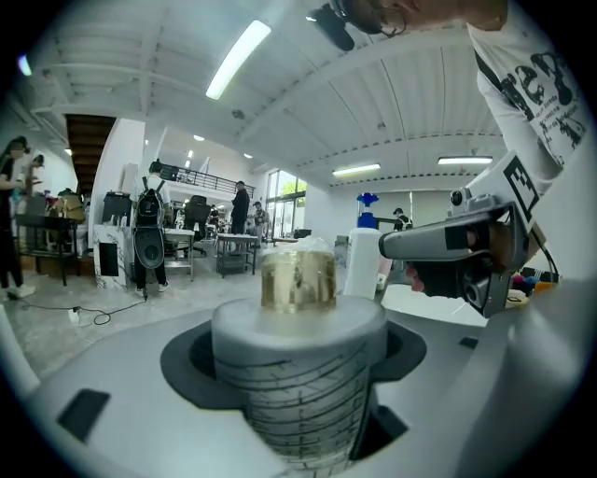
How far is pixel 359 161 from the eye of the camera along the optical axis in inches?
138.21

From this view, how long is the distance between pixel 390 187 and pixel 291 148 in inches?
146.46

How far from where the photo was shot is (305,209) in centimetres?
692.9

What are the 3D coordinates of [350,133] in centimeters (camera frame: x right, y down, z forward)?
(107.4, -218.5, 244.2)

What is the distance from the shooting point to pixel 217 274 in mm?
2658

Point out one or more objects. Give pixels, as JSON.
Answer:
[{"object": "gold cap", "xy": [297, 277]}]

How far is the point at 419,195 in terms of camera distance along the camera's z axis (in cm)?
401.9

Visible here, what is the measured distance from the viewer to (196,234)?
245.4 cm

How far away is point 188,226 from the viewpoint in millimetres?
2349

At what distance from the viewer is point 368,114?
1830 mm

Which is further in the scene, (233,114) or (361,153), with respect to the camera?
(361,153)

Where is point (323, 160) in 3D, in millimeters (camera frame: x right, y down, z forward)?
(709, -2246, 3730)

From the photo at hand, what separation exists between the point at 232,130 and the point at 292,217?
5.222 metres

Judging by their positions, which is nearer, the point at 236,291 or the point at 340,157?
the point at 236,291

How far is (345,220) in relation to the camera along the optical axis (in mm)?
5645

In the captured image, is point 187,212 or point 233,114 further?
point 187,212

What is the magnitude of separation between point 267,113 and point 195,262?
141.29 inches

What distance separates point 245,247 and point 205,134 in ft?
8.730
